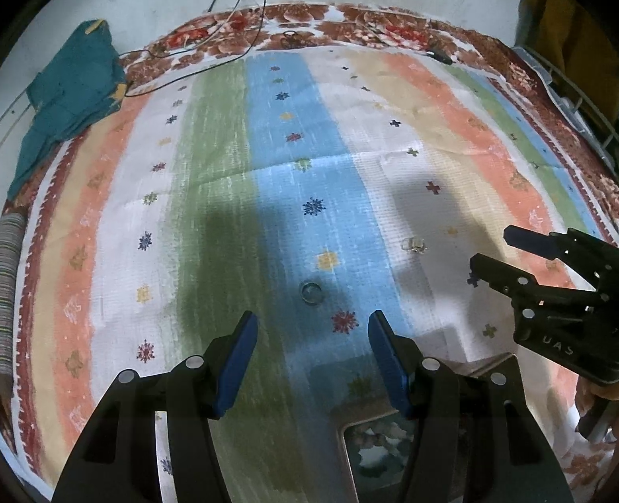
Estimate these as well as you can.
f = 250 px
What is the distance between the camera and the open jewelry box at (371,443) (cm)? Depth: 14.8 centimetres.
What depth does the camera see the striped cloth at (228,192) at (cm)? Roughly 25.4 centimetres from the viewpoint.
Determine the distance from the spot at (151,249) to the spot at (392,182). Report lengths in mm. Just about 274 millimetres.
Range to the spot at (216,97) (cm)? Around 34.0 centimetres.
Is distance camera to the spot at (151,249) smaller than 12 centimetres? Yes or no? no
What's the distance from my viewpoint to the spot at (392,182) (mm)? Somewhere near 257 millimetres.
